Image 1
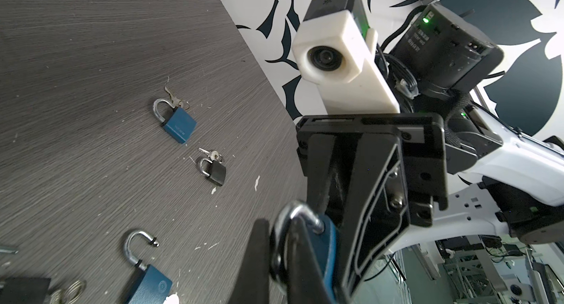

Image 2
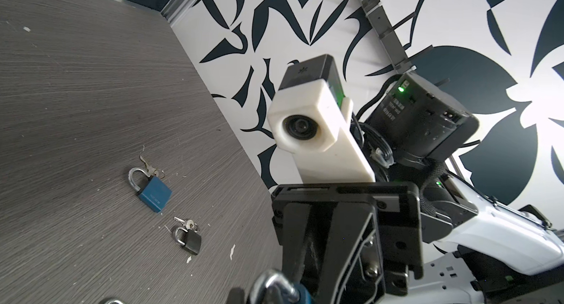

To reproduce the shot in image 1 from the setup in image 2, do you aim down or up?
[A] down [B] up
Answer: A
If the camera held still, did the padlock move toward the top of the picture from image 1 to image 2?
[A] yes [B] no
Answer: B
